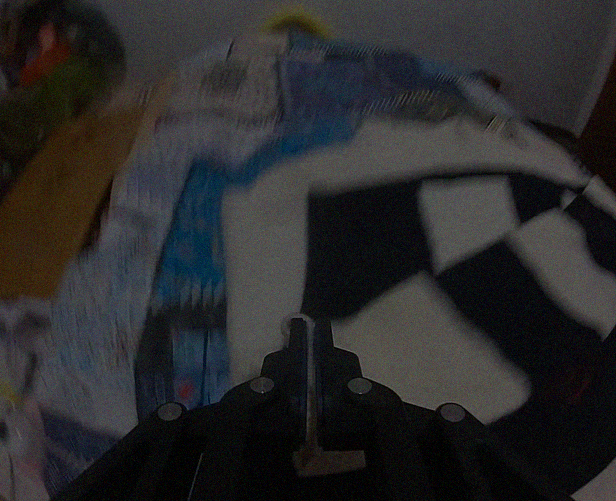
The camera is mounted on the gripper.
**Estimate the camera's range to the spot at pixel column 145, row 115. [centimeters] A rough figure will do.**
50 cm

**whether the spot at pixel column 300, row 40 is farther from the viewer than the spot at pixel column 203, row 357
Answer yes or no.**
yes

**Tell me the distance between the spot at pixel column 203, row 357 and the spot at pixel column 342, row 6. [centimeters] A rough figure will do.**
147 cm

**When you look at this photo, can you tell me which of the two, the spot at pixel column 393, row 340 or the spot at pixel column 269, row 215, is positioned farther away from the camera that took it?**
the spot at pixel column 269, row 215

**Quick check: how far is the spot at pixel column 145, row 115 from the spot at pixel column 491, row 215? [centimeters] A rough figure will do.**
62 cm

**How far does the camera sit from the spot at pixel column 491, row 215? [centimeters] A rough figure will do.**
23 cm

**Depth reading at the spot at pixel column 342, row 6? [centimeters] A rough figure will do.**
102 cm

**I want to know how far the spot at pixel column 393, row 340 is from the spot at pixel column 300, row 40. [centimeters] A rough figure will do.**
74 cm

